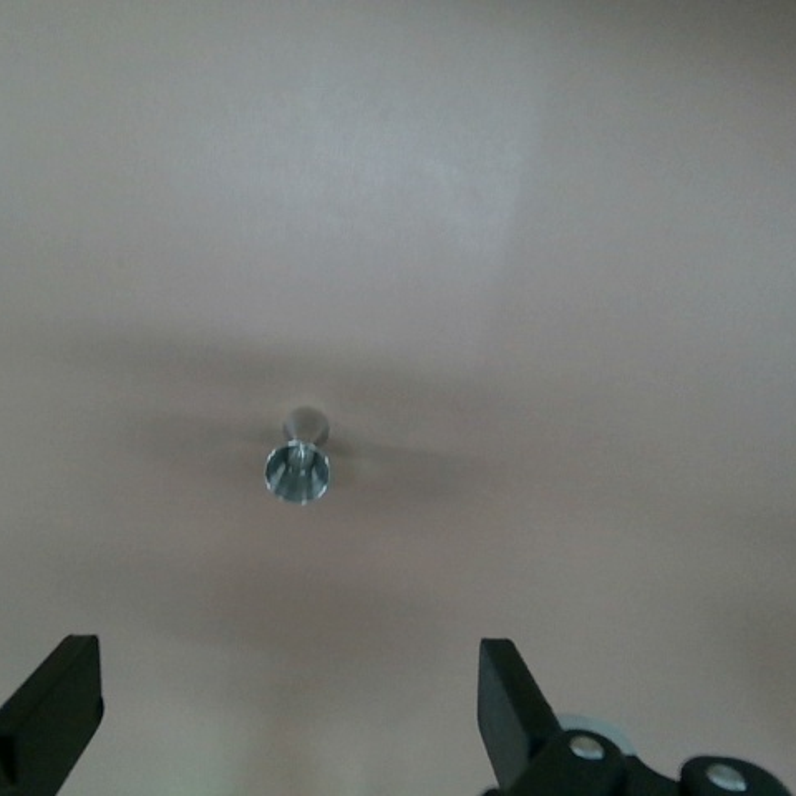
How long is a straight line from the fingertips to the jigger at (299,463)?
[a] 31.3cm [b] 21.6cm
[a] 31.3cm
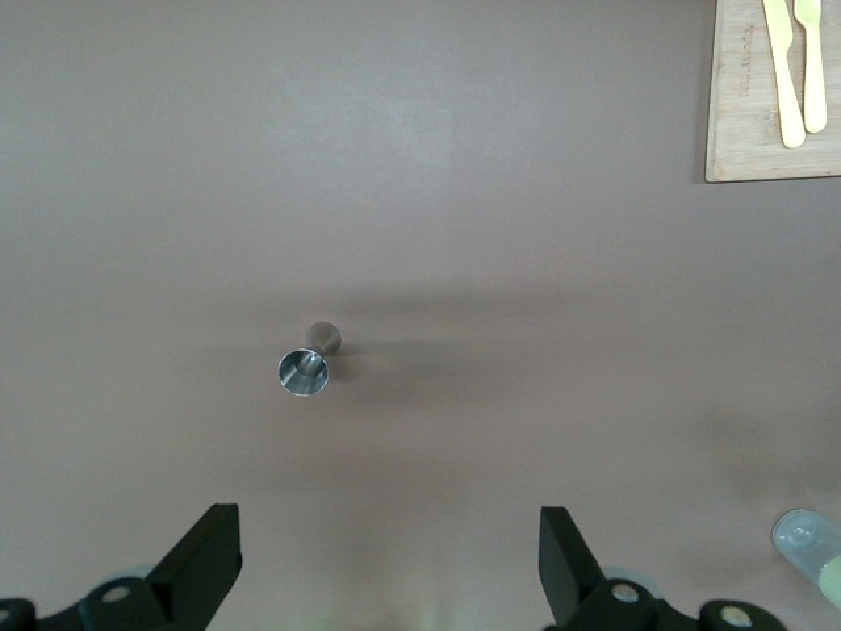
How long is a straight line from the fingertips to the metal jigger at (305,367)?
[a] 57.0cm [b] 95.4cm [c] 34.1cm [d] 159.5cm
[c] 34.1cm
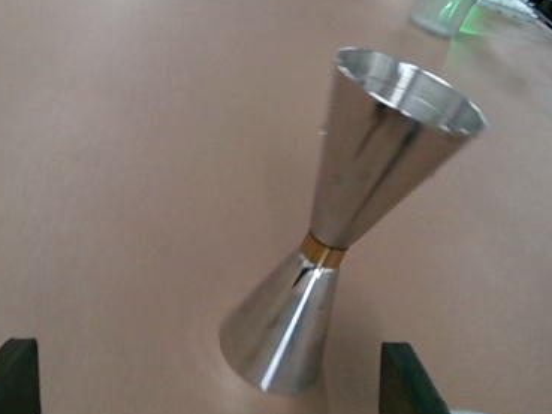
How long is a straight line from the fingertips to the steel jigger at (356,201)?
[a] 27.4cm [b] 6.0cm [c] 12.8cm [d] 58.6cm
[b] 6.0cm
